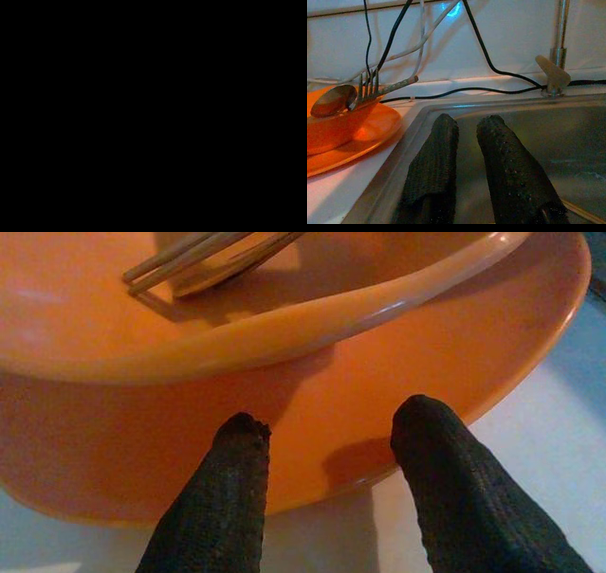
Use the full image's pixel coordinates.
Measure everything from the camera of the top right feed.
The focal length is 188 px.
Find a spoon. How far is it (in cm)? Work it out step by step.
Location: (332, 98)
Endpoints: (327, 91), (340, 113)
Size in the image = sqrt((340 - 327)^2 + (113 - 91)^2) = 26 px
Actual size: about 2.6 cm
Depth = focal length * actual size / size in the image = 188 * 2.6 / 26 = 18.8 cm
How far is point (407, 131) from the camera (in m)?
0.281
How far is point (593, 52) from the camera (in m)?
0.375
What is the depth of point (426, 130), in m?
0.284
